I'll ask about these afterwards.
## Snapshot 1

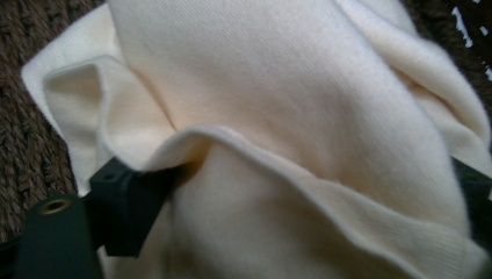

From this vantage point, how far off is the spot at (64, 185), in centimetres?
10.6
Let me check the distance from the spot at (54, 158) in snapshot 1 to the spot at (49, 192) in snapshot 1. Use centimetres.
1.6
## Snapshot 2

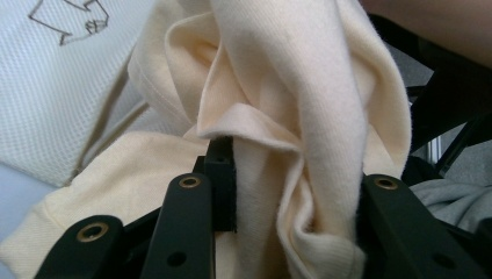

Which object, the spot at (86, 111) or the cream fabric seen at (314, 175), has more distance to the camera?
spot at (86, 111)
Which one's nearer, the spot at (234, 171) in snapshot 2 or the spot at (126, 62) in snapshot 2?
spot at (234, 171) in snapshot 2
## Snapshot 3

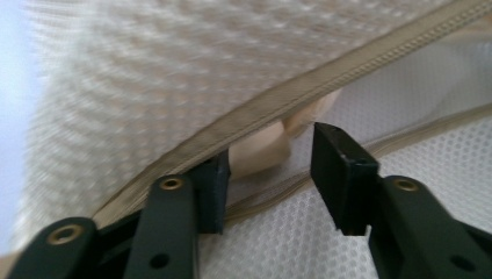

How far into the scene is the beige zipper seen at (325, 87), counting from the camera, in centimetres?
7.3
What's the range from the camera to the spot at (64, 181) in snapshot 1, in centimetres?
10.5
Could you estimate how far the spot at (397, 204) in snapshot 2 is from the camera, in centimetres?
6.6
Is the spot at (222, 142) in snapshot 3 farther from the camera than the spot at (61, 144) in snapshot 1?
no
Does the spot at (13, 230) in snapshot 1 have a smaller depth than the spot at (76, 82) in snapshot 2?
yes
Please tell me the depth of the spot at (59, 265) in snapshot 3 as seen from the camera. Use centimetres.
4.9
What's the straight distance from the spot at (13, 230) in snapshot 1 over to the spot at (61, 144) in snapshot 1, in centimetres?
3.4
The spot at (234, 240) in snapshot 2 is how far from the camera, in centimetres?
8.9
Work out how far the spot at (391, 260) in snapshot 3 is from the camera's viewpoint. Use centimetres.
6.3
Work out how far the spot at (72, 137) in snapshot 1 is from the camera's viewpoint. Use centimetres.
9.4
